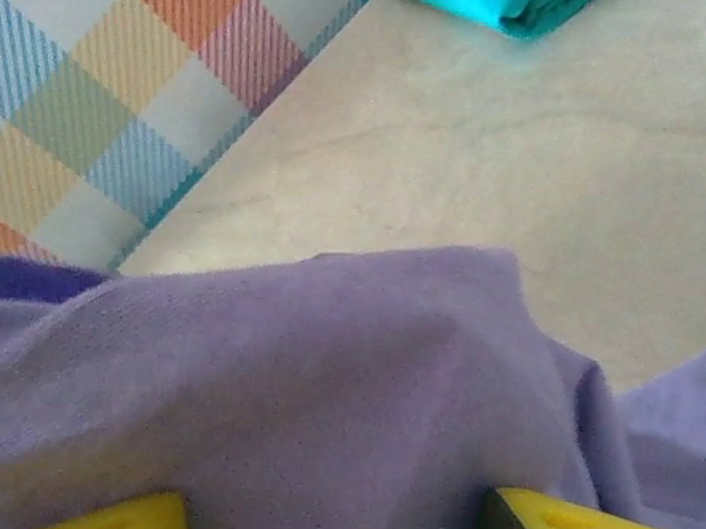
Q: Need the farther of the point at [459, 122] and the point at [700, 15] from the camera. Reply in plain English.
A: Between the point at [459, 122] and the point at [700, 15], the object deeper in the scene is the point at [459, 122].
Q: From this vantage point, how far off is the point at [251, 243], in m? Reply in plain English.
A: As far as I can tell, the point at [251, 243] is 0.529 m from the camera.
Q: the depth at the point at [138, 306], in m? Reply in plain English.
A: Seen from the camera, the point at [138, 306] lies at a depth of 0.083 m.
Q: Tell me the distance from the camera to the point at [264, 405]. (Unit: m) Reply in plain English.
A: From the lens, the point at [264, 405] is about 0.086 m away.
Q: I want to know how far the point at [202, 155] is from the camera. (Unit: m) Reply in plain English.
A: Along the camera's viewing axis, the point at [202, 155] is 0.695 m out.
Q: Distance of the point at [459, 122] relative to the point at [163, 477], in m? Reply in plain English.
A: The 3D distance between the point at [163, 477] and the point at [459, 122] comes to 0.412 m.
